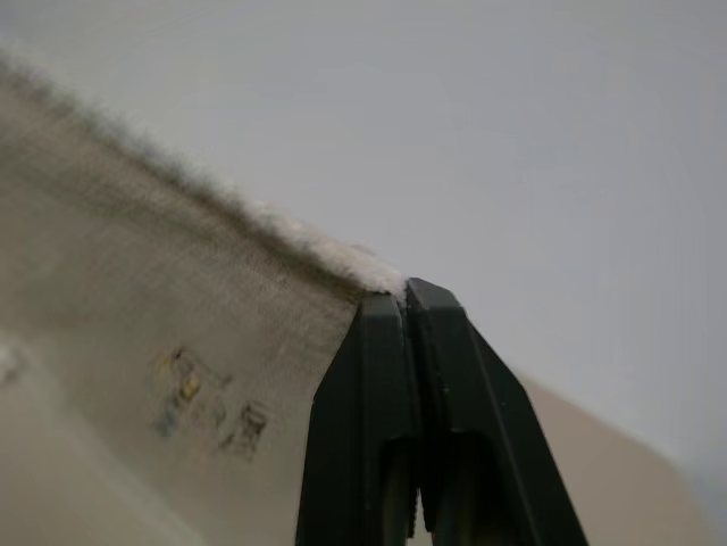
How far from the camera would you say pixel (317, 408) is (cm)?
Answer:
6.4
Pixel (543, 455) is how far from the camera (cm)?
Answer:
6.1
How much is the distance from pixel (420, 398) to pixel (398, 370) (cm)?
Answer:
0.6
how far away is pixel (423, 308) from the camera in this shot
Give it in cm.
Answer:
7.9
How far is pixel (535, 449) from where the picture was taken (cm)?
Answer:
6.1
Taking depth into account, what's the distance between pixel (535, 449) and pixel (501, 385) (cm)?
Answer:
1.0
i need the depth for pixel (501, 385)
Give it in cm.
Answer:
6.8
